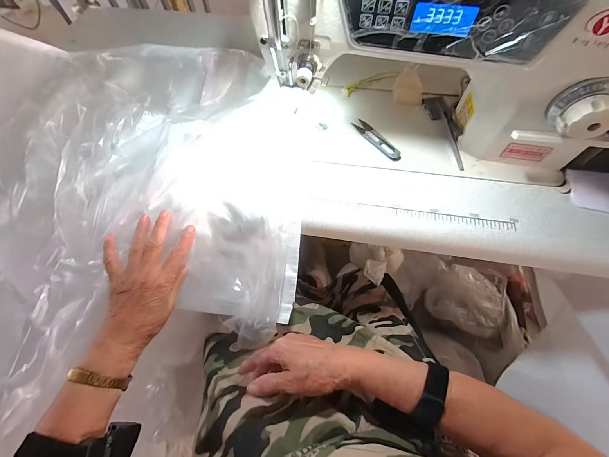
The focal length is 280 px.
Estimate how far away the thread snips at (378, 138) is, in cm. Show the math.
Endpoints: (352, 123), (396, 161)
Real size ~ 9.1 cm
Size in the image = sqrt((396 - 352)**2 + (161 - 123)**2) = 58 px
Distance = focal length * real size / size in the image = 280 * 9.1 / 58 = 43.9 cm
